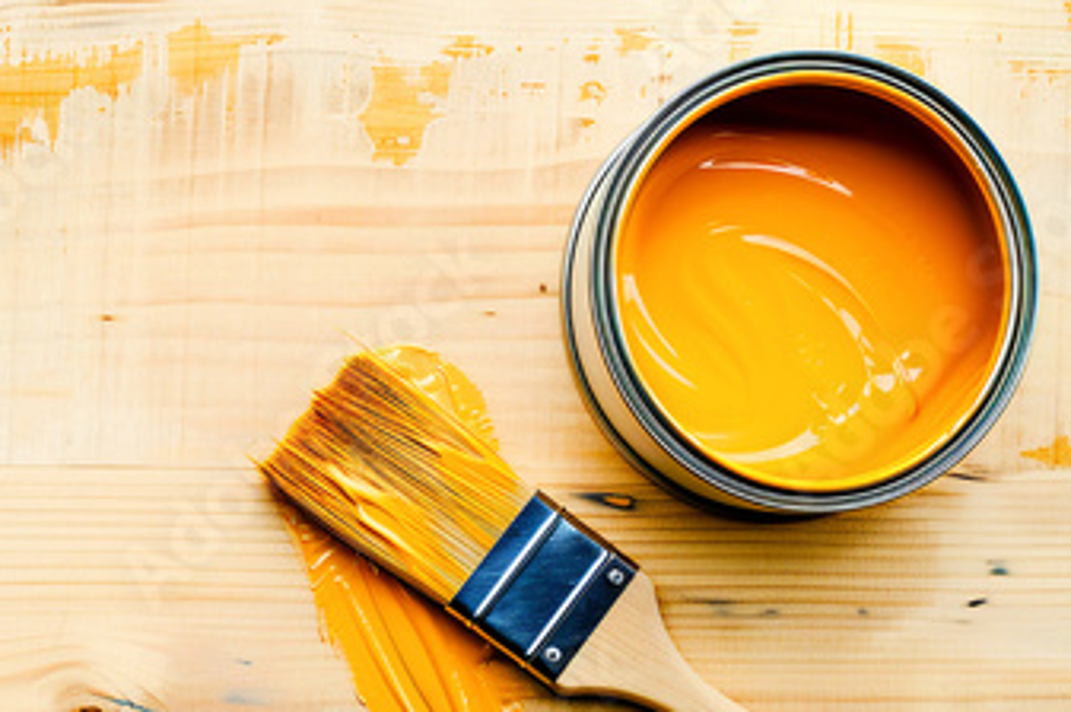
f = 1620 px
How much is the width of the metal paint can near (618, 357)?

About 3.9 in across.

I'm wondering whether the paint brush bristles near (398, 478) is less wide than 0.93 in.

No.

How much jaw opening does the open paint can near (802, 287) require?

About 4.1 in.

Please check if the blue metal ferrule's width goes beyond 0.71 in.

Yes.

